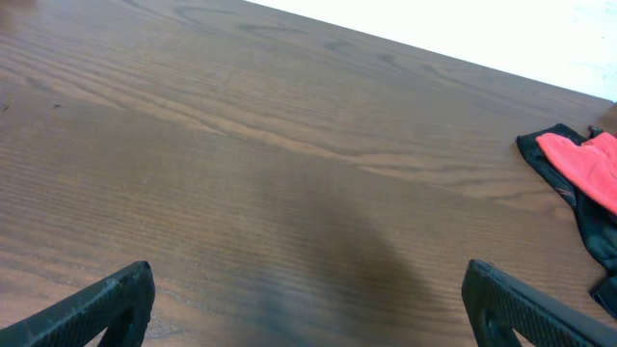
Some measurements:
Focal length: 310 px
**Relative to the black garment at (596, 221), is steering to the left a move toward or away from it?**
away from

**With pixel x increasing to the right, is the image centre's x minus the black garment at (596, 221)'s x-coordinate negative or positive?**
negative

